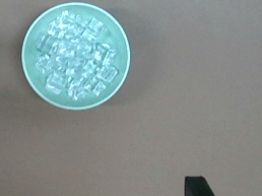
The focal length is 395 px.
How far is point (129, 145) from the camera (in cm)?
55.6
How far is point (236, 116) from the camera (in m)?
0.55
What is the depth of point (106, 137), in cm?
55.5
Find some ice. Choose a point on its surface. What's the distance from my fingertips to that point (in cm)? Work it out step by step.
Where the fingertips would meet: at (70, 185), depth ~ 16.4 cm
Ice: at (76, 55), depth ~ 52.2 cm
Forward = object depth - fingertip depth = 52.2 - 16.4 = 35.8 cm
Right of the fingertips ~ -1.6 cm
Down from the fingertips ~ -4.2 cm
Straight-line distance = sqrt(forward**2 + right**2 + down**2) = sqrt(35.8**2 + (-1.6)**2 + (-4.2)**2) = 36.1 cm
